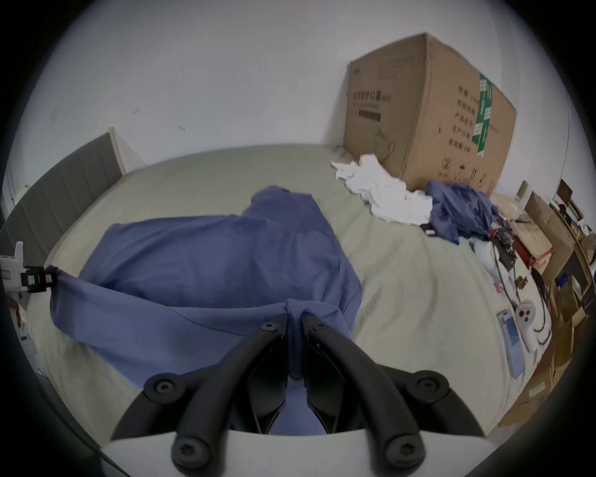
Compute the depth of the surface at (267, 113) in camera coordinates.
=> 76.6cm
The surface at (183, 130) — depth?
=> 75.5cm
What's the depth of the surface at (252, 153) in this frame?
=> 73.2cm
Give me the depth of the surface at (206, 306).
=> 20.7cm
